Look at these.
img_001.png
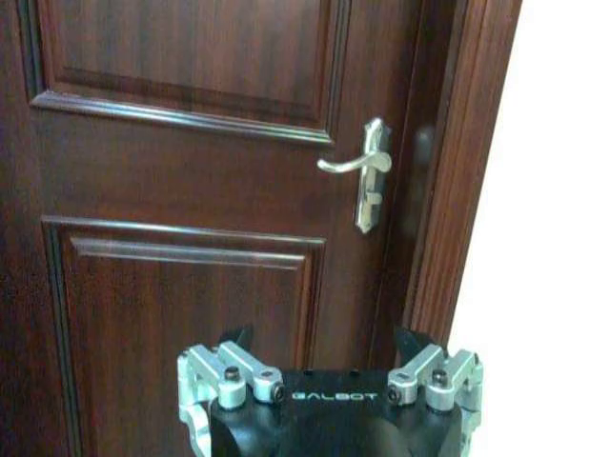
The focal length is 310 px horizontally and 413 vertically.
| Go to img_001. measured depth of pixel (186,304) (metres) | 0.566 |
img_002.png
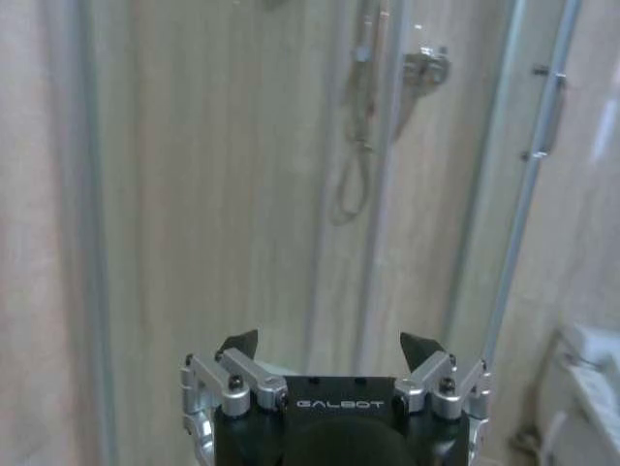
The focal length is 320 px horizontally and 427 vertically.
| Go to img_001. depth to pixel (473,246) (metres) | 0.486 |
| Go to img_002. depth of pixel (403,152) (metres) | 1.012 |
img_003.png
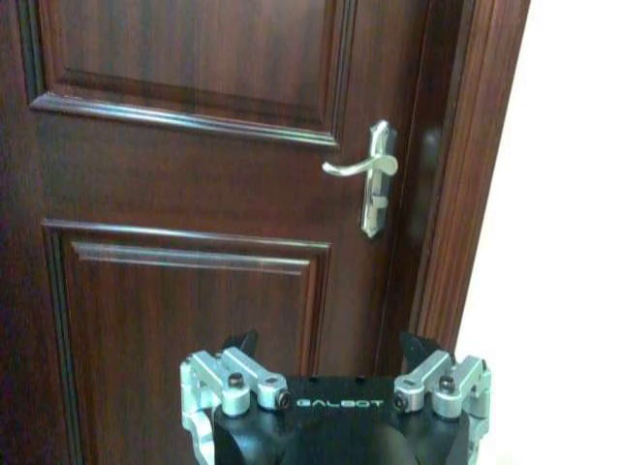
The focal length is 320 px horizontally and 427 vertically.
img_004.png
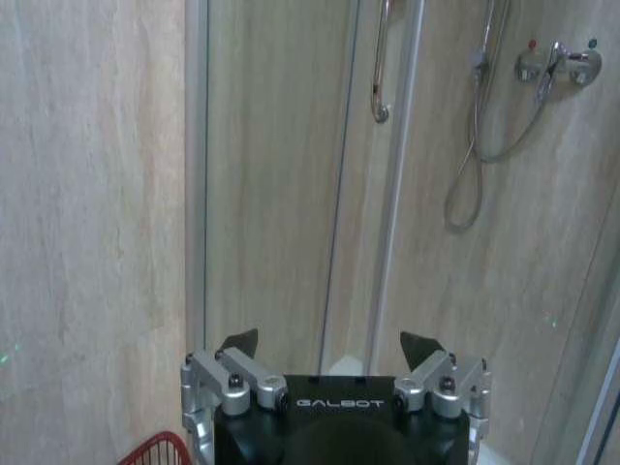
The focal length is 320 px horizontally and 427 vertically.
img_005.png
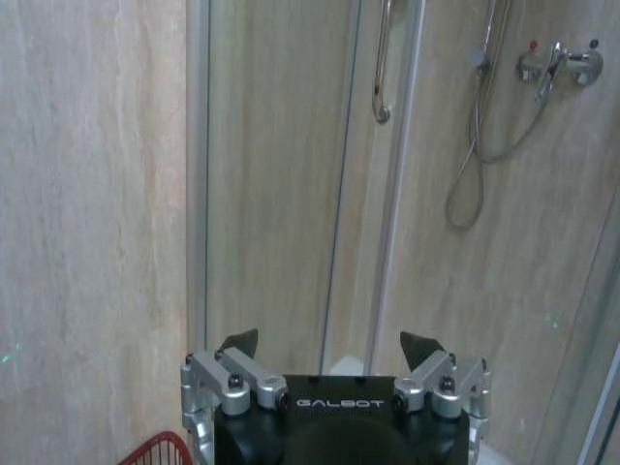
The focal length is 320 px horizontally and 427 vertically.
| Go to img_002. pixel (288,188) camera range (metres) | 0.529 |
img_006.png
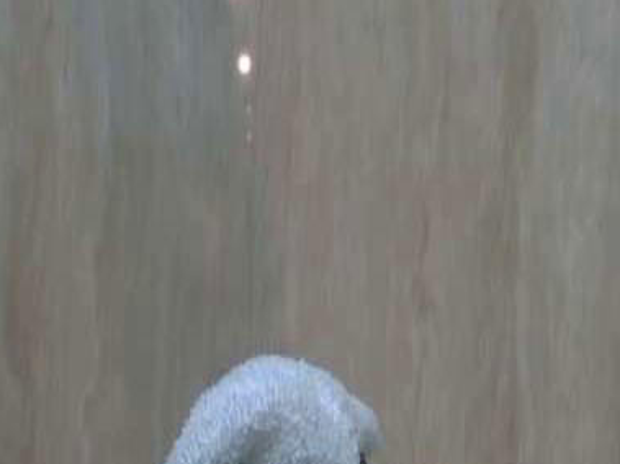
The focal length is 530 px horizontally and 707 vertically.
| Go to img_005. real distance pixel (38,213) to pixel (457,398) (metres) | 0.672 |
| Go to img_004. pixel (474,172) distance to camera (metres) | 1.097 |
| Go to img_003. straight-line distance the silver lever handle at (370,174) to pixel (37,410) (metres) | 0.688 |
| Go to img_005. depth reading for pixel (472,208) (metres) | 1.118 |
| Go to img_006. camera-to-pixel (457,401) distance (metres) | 0.311 |
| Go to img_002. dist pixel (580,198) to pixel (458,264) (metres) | 0.414 |
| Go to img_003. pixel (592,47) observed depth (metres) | 0.427 |
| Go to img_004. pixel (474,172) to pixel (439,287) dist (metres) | 0.347 |
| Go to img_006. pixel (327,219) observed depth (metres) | 0.312 |
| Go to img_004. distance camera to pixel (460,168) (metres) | 1.122 |
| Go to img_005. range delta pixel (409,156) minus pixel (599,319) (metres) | 0.309 |
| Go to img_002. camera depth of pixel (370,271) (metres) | 0.516 |
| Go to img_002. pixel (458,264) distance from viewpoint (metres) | 1.169 |
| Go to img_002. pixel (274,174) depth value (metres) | 0.547 |
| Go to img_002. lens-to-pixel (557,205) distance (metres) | 1.071 |
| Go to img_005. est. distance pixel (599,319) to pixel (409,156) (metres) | 0.697 |
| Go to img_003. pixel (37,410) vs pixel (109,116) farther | pixel (37,410) |
